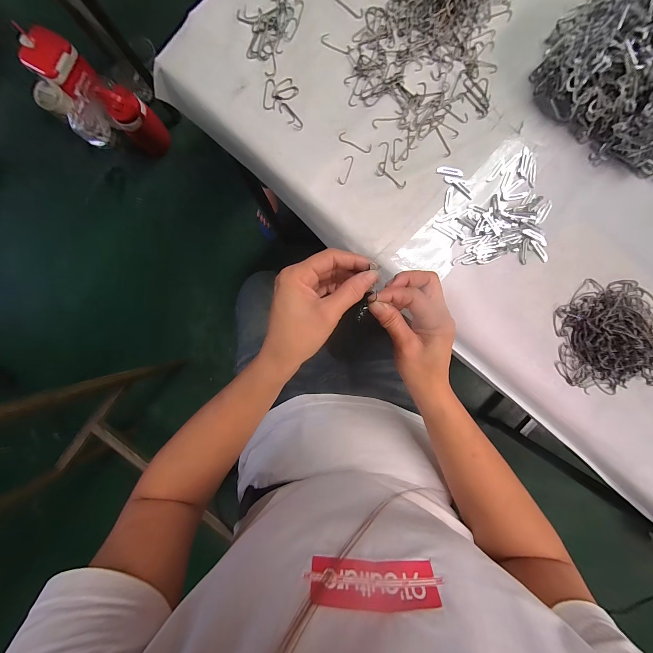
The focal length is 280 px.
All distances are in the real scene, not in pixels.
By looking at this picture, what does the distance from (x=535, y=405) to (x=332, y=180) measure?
1.320 feet

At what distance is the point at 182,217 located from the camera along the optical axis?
1.182m

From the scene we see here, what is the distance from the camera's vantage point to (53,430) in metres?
1.204

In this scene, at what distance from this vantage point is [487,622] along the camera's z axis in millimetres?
157

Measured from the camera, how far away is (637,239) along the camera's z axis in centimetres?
36.4

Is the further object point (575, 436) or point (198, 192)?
point (198, 192)

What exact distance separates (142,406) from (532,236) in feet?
3.862

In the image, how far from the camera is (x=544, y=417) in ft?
1.211

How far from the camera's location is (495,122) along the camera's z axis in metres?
0.358

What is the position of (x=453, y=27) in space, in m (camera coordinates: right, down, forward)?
(0.162, -0.381, 0.352)

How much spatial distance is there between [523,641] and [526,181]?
44.2 centimetres

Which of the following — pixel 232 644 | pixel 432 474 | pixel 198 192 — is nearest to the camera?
pixel 232 644

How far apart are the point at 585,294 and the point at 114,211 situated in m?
1.536

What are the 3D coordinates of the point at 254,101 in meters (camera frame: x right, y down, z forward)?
(-0.094, -0.295, 0.363)

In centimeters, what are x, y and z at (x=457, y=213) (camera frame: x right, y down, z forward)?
(17.1, -14.7, 36.0)

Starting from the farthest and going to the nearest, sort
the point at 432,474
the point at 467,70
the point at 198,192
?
1. the point at 198,192
2. the point at 467,70
3. the point at 432,474

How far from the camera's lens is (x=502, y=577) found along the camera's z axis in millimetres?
181

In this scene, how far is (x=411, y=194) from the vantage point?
0.361 metres

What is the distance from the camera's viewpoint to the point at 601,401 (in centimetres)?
36.3

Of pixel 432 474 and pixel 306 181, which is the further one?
pixel 306 181

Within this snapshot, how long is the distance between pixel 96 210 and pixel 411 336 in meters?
1.452

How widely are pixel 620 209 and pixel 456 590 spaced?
474 millimetres
